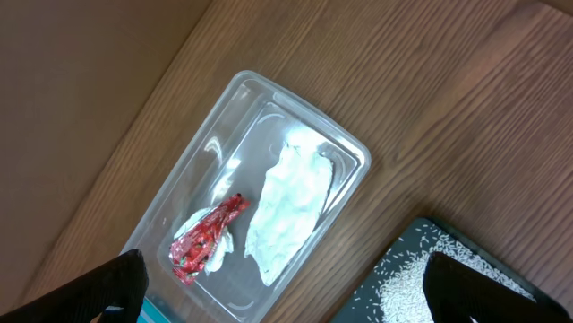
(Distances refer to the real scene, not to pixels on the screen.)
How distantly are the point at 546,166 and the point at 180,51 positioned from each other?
0.537 m

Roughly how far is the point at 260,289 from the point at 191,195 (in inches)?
6.89

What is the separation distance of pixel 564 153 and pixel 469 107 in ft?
0.372

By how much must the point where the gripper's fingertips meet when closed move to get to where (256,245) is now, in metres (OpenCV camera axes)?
(-0.038, 0.084, 0.313)

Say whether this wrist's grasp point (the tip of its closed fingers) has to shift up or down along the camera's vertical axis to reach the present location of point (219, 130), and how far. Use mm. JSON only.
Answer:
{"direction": "up", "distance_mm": 75}

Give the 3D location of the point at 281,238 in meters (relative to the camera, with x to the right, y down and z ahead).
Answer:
(-0.003, 0.106, 0.398)

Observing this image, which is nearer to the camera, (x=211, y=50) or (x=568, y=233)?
(x=568, y=233)

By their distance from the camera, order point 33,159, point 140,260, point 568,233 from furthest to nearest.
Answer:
point 33,159
point 568,233
point 140,260

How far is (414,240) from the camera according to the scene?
36.8 cm

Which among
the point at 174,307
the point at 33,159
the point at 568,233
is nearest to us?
the point at 568,233

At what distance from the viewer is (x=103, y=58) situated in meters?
0.390

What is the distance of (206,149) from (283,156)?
4.23 inches

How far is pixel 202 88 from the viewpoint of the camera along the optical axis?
46.7 centimetres

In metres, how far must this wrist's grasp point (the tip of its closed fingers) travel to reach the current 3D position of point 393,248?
0.323

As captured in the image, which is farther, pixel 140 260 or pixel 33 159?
pixel 33 159

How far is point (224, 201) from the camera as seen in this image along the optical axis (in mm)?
407

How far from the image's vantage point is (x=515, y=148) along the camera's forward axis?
34.8 cm

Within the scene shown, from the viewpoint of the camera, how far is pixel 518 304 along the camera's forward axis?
0.061 meters

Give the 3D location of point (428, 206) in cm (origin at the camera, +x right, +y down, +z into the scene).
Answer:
(18.5, 5.9, 37.1)

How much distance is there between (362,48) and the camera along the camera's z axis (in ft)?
1.320

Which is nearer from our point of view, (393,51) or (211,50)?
(393,51)

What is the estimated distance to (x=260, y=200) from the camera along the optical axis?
0.420 m

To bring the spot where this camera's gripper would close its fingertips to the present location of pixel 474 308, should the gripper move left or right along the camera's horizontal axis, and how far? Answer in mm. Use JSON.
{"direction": "right", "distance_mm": 48}

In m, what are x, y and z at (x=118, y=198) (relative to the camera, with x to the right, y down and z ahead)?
(-0.286, 0.066, 0.500)

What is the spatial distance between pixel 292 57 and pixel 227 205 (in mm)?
233

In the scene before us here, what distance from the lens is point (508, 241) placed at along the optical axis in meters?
0.345

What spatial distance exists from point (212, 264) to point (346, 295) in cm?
19.4
